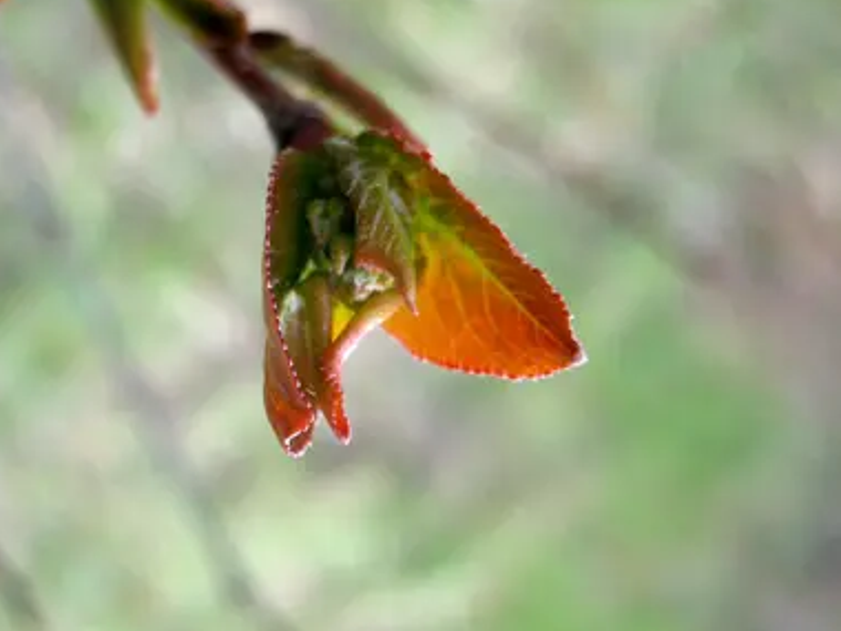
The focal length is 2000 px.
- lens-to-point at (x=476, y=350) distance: 10.7 cm.
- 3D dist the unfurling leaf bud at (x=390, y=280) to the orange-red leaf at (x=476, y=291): 0.6 cm.
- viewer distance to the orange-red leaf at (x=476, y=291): 10.6 cm.
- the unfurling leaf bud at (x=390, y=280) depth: 10.3 cm.
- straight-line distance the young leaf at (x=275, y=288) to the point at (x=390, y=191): 0.8 cm.
